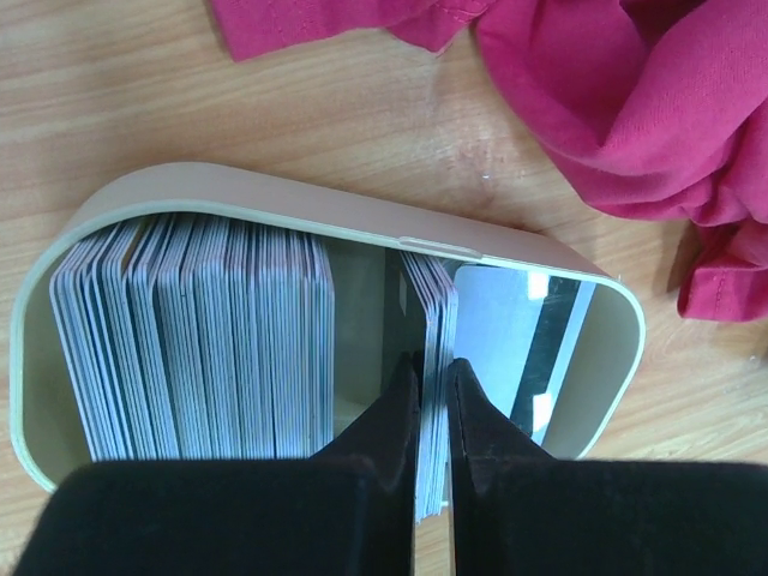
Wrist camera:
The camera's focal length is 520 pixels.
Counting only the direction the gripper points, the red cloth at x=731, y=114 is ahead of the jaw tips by 33mm.
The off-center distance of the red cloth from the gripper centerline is 70mm to the right.
